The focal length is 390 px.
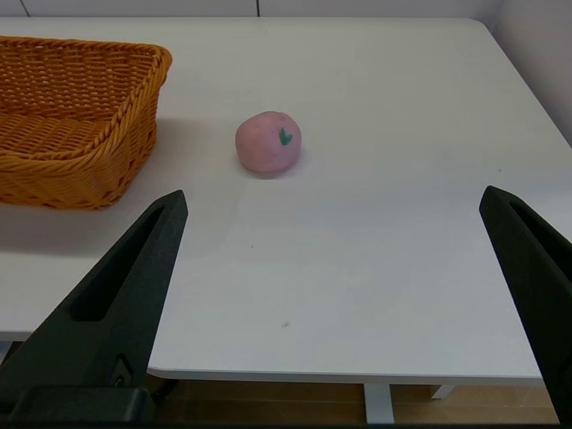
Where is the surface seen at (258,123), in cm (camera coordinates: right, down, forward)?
(-2.4, -8.1, 34.5)

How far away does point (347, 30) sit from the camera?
621mm

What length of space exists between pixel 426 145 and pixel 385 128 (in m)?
0.048

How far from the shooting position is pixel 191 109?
43.1cm

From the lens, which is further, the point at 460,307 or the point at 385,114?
the point at 385,114

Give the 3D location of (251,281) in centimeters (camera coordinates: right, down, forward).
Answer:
(-2.5, 4.9, 28.1)

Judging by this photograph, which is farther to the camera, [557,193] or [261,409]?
[261,409]

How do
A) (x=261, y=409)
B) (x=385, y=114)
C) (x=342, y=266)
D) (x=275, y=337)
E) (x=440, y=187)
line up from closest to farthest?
(x=275, y=337) < (x=342, y=266) < (x=440, y=187) < (x=385, y=114) < (x=261, y=409)

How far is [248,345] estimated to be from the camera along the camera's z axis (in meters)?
0.246

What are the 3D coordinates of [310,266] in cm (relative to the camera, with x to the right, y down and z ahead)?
(1.9, 3.9, 29.6)

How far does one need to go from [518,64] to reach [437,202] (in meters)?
0.361

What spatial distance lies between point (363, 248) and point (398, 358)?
0.303 ft

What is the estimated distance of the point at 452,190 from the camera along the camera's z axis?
1.224ft

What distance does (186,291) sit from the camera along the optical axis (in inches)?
10.64

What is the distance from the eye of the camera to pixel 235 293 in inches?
10.72

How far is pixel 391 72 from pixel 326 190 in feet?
0.882

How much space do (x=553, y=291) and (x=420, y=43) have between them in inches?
24.24

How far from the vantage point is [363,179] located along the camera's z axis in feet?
1.217

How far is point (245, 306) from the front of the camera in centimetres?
26.6

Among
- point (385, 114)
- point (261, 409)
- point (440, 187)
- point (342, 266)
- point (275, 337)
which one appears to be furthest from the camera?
point (261, 409)

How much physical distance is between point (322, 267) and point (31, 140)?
0.326m

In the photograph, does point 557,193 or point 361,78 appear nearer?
point 557,193

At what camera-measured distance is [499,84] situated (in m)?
0.535
